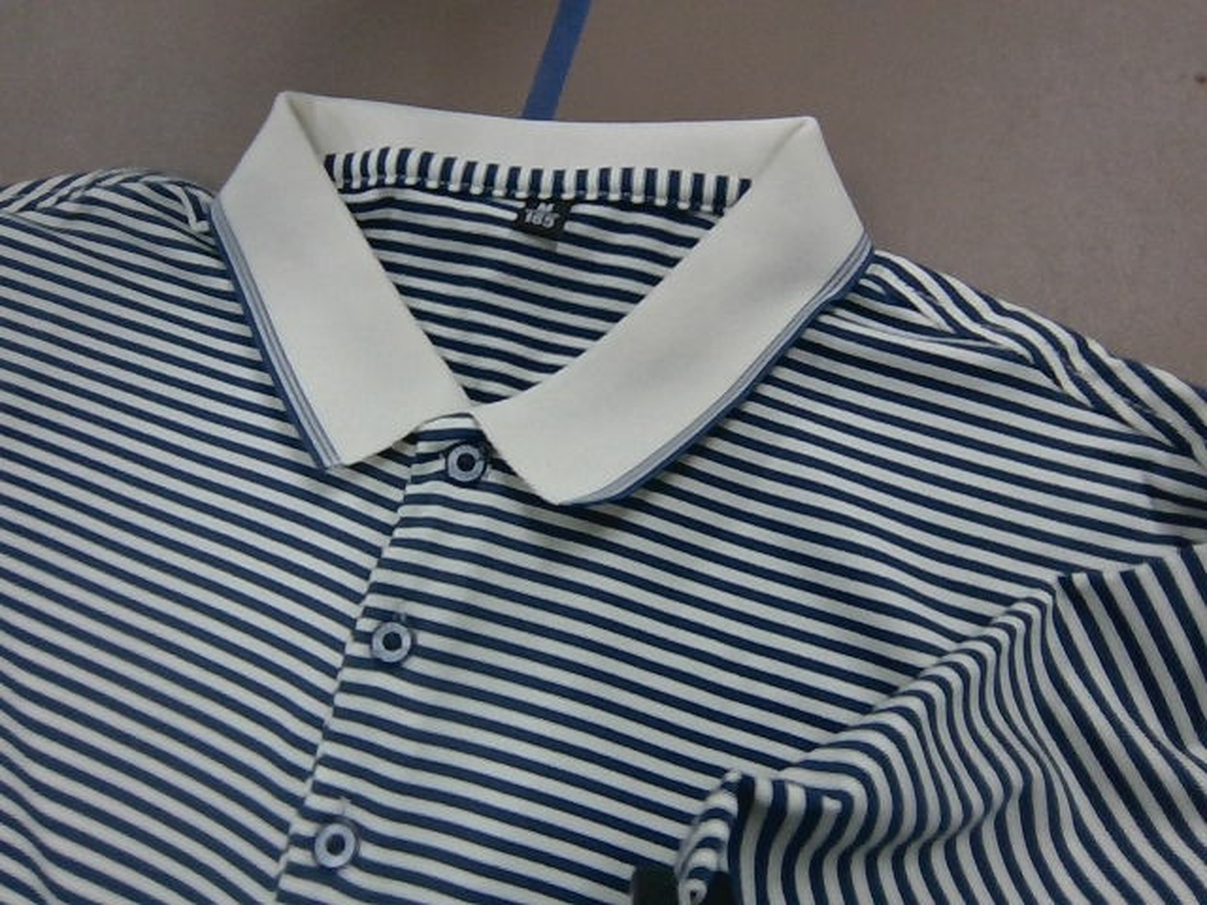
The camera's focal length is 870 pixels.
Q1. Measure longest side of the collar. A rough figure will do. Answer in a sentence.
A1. The overall length of the collar works out to 0.16 metres.

